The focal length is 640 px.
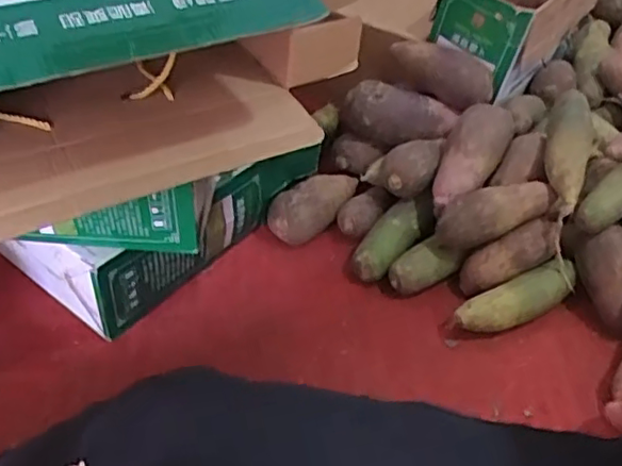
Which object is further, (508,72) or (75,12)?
(508,72)

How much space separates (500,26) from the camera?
901mm

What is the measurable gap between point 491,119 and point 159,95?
47.0cm

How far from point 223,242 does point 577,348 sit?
0.476m

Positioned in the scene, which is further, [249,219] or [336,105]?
[336,105]

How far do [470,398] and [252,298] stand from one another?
295 millimetres

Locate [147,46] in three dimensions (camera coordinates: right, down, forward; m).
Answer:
(-0.121, -0.138, 0.471)

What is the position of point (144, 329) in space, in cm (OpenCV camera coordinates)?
(-20.3, 11.7, 77.5)

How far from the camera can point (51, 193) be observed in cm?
53.2

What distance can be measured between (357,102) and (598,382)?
0.491 metres

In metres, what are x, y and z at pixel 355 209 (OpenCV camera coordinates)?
(0.061, -0.033, 0.874)

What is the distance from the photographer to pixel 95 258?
68.5 cm

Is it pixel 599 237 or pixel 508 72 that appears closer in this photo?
pixel 599 237

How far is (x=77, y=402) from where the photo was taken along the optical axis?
711mm

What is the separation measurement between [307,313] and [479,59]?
0.455 metres

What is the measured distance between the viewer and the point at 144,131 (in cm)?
59.6

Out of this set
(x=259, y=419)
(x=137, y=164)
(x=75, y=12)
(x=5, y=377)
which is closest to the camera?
(x=259, y=419)

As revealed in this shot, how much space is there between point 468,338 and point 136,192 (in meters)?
0.449

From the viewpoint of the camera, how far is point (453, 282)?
2.749 ft

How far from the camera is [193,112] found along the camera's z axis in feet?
2.052

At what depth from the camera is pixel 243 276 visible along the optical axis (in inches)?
33.59

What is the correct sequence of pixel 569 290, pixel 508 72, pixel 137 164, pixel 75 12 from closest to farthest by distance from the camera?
pixel 75 12 → pixel 137 164 → pixel 569 290 → pixel 508 72

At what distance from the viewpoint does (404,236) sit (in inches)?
33.32
